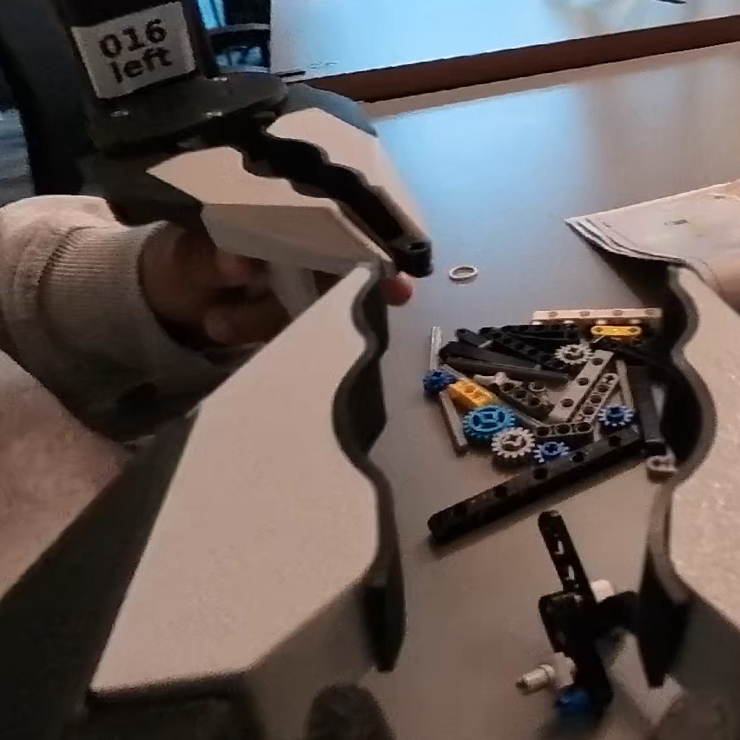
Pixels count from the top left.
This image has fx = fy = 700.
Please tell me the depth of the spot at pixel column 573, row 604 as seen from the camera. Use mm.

roughly 194 mm

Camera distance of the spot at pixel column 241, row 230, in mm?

roughly 214 mm

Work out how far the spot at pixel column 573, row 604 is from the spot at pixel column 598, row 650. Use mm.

roughly 18 mm

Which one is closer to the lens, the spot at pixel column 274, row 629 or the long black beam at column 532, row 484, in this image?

the spot at pixel column 274, row 629

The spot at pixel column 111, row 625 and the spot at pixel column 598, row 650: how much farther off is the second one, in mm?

roughly 123 mm

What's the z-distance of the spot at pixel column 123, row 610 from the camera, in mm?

roughly 76 mm

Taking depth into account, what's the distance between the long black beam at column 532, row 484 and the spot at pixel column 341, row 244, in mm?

roughly 110 mm

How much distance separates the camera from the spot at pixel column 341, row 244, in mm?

roughly 199 mm

